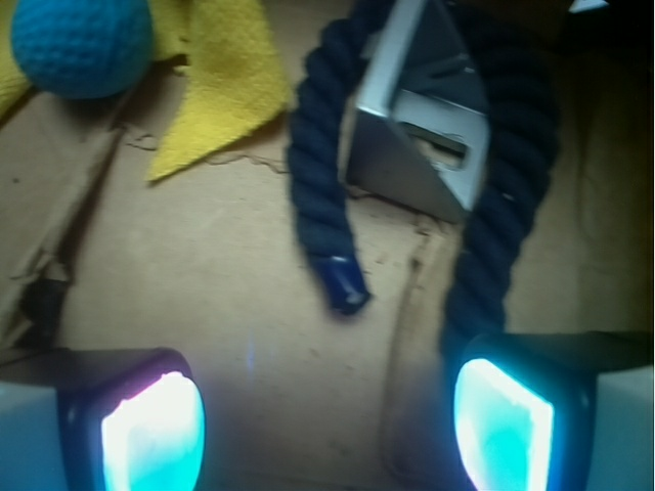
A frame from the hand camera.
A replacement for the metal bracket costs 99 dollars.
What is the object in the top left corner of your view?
It is a blue ball with a dimpled surface.
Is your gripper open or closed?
My gripper is open, with its two fingers well apart.
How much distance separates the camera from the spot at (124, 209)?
4 inches
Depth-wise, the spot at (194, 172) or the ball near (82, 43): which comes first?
the ball near (82, 43)
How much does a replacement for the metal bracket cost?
A replacement costs 99 dollars.
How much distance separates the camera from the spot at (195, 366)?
4 inches
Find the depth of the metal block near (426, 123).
4 inches
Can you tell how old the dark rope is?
No, I can't tell the rope's age from this photo.
